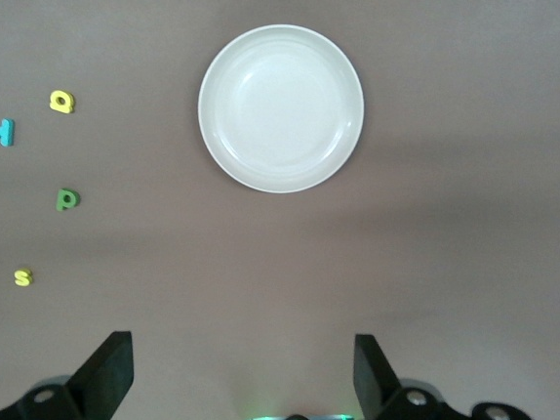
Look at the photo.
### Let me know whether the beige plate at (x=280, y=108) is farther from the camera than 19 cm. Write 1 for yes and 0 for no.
1

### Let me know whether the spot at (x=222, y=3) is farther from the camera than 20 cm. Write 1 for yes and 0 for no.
1

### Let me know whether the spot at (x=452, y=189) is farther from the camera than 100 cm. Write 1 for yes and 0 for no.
0

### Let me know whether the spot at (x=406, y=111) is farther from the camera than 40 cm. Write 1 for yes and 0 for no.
1

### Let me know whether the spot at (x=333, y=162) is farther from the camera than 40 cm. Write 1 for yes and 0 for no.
1

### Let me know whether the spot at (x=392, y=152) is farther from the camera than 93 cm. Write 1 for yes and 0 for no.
0

